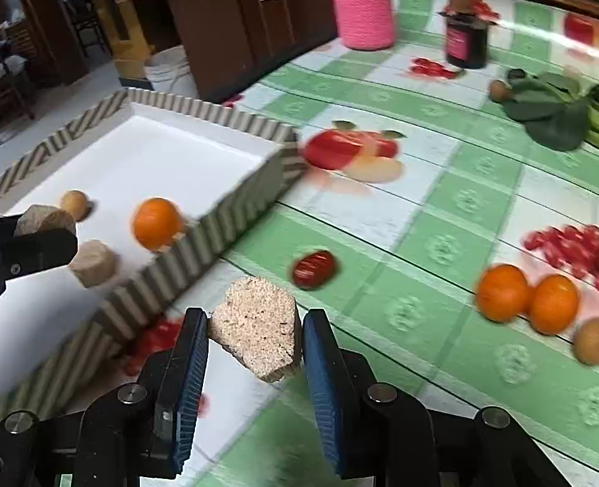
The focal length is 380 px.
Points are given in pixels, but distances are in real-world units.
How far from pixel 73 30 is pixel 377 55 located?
386.2cm

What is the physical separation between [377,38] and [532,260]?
357mm

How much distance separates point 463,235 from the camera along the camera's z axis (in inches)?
9.13

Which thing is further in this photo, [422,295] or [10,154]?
[10,154]

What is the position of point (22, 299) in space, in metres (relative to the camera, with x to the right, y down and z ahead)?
(-0.196, 0.044, 0.220)

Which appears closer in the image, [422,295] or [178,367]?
[178,367]

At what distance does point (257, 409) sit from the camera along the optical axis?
0.174 metres

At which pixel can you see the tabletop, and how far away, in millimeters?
(461, 218), 241 millimeters

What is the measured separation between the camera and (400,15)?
520 millimetres

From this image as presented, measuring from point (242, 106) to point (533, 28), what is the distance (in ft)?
1.425

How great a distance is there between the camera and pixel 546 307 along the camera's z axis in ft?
0.550

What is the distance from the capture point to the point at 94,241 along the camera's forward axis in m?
0.231

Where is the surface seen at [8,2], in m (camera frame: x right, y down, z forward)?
(-3.260, -2.805, 2.777)

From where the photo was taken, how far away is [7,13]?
2832 millimetres

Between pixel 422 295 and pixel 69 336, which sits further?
pixel 422 295

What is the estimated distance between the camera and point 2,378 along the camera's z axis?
178mm

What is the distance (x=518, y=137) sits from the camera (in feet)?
0.966

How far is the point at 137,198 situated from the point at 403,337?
0.219 metres
